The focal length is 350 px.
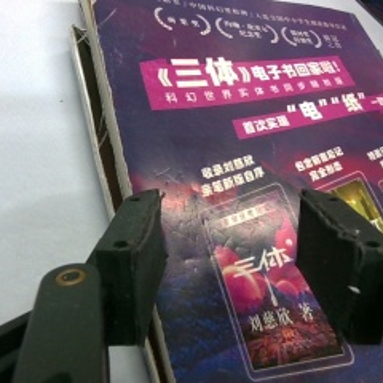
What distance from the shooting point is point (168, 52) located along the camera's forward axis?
15.7 centimetres

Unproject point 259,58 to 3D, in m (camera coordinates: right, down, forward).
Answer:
(0.036, -0.070, 0.180)

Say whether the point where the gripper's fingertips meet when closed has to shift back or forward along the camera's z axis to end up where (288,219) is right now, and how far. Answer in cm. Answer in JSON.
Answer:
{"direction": "forward", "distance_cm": 2.8}

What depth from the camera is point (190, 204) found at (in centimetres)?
12.9

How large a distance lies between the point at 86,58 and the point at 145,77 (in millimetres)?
26

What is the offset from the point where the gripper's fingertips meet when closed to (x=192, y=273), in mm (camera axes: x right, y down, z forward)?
(-13, 20, 5)

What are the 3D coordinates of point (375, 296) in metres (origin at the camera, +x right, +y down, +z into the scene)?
(0.038, 0.022, 0.070)

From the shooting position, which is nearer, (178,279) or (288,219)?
(178,279)

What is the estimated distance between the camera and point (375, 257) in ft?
0.224

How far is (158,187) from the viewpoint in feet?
0.415

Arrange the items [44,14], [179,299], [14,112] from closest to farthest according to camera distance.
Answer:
[179,299], [14,112], [44,14]

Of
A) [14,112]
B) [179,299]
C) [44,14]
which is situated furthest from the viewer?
[44,14]

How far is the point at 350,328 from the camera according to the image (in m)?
0.074

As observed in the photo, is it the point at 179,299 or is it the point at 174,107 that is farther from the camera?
the point at 174,107

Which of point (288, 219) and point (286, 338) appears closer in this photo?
point (286, 338)

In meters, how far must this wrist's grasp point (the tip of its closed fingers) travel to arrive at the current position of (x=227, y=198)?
0.023

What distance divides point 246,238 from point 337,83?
0.119 m

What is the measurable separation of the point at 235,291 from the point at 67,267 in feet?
0.223

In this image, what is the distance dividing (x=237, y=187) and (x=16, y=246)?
8.2cm

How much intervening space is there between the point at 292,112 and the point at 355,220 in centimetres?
10.2

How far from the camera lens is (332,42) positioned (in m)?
0.212

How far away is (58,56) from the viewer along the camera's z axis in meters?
0.156

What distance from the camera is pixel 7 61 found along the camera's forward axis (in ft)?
0.479

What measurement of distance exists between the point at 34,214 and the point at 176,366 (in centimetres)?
6.9

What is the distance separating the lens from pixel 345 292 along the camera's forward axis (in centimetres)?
7.4

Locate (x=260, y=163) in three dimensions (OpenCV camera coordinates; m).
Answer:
(0.030, -0.012, 0.149)

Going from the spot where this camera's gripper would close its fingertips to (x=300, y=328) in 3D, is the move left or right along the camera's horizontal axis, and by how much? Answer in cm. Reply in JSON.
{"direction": "right", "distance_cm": 2.6}
